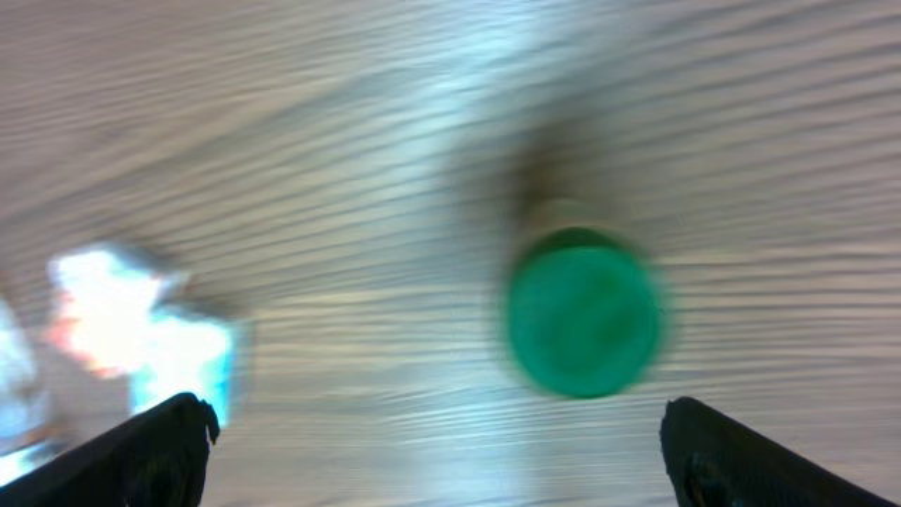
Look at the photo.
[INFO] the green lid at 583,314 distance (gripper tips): 8.5 centimeters
